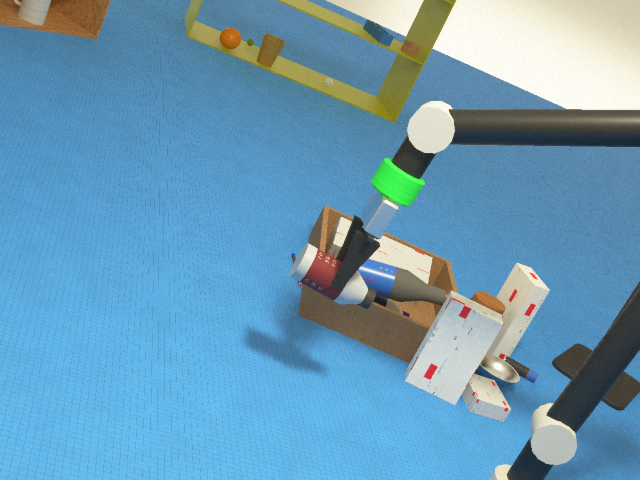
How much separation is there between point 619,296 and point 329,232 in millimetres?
1097

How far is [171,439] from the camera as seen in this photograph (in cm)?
109.5

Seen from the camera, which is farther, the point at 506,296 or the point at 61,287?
the point at 506,296

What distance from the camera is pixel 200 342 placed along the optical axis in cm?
132.9

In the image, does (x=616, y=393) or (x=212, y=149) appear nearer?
(x=616, y=393)

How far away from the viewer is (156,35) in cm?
293.9

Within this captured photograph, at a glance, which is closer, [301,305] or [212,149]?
[301,305]

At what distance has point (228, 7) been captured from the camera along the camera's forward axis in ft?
13.214

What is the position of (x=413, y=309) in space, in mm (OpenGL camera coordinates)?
(188, -140, -1802)

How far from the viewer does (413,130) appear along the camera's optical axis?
3.907ft

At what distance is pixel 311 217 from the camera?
2.031 meters

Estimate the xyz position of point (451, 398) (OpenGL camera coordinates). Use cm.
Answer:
(22.1, -26.7, -150.8)

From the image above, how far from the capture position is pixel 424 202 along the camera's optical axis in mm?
2565

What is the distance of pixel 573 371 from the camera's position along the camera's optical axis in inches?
73.50

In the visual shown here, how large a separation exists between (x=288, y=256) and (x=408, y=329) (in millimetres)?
327

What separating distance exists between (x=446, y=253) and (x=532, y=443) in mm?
1015

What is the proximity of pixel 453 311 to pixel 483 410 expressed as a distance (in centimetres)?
19.2

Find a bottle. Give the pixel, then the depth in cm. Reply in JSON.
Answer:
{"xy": [323, 275], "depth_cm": 125.5}
